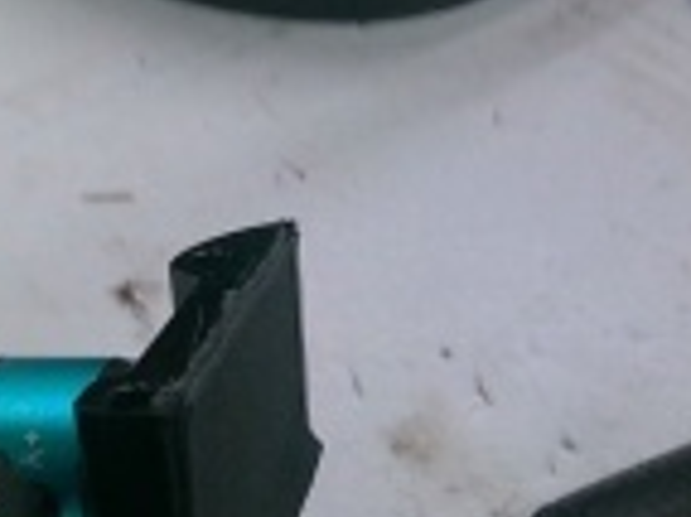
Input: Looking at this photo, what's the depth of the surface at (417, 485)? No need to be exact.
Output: 158 mm
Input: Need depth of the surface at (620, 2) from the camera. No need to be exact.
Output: 253 mm
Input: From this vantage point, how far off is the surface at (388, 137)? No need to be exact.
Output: 208 mm
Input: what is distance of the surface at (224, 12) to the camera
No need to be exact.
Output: 225 mm
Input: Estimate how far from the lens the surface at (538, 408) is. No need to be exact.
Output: 171 mm
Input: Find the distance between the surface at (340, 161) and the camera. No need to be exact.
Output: 201 mm
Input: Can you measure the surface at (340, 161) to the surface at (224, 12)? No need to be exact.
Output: 47 mm
